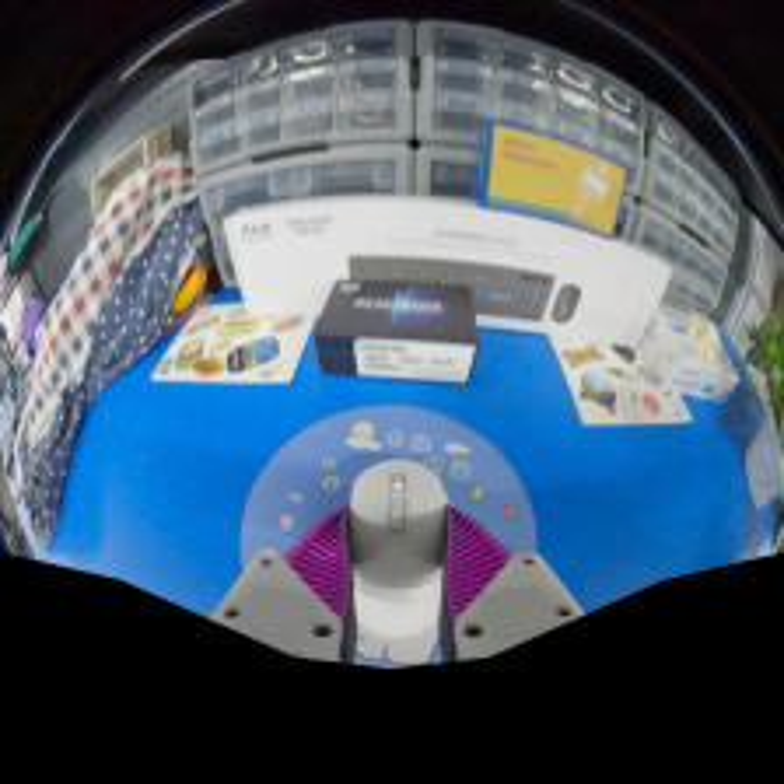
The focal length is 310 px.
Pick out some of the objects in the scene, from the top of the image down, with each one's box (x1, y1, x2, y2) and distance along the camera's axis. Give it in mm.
- yellow blue box: [476, 122, 626, 234]; 198 mm
- clear plastic drawer cabinet: [200, 144, 413, 287]; 270 mm
- white keyboard box: [224, 196, 672, 346]; 282 mm
- black RealSense box: [315, 280, 480, 382]; 259 mm
- sticker sheet: [154, 304, 315, 385]; 329 mm
- sticker sheet: [550, 336, 693, 427]; 283 mm

